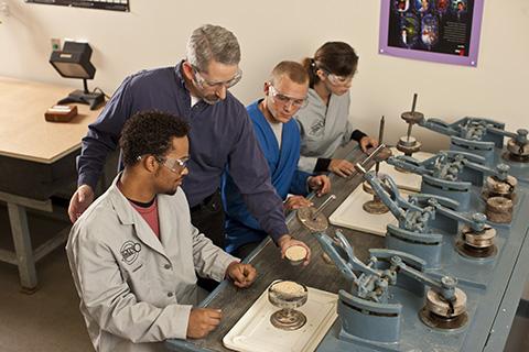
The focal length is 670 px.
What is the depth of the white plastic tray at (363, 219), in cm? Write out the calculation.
Endpoints: (345, 199), (384, 236)
Physical size ≈ 18.3 cm
Apparent size = √((384 − 345)² + (236 − 199)²) = 54 px
Distance = focal length × physical size / apparent size = 670 × 18.3 / 54 = 227.1 cm
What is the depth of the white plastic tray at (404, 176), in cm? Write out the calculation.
Endpoints: (379, 165), (421, 180)
Physical size ≈ 17.4 cm
Apparent size = √((421 − 379)² + (180 − 165)²) = 45 px
Distance = focal length × physical size / apparent size = 670 × 17.4 / 45 = 259.1 cm
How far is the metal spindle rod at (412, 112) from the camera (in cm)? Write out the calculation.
Endpoints: (416, 92), (407, 140)
Physical size ≈ 19.6 cm
Apparent size = √((416 − 407)² + (140 − 92)²) = 49 px
Distance = focal length × physical size / apparent size = 670 × 19.6 / 49 = 268.0 cm
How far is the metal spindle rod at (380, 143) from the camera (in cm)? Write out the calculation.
Endpoints: (383, 115), (377, 172)
Physical size ≈ 23.2 cm
Apparent size = √((383 − 377)² + (172 − 115)²) = 57 px
Distance = focal length × physical size / apparent size = 670 × 23.2 / 57 = 272.7 cm
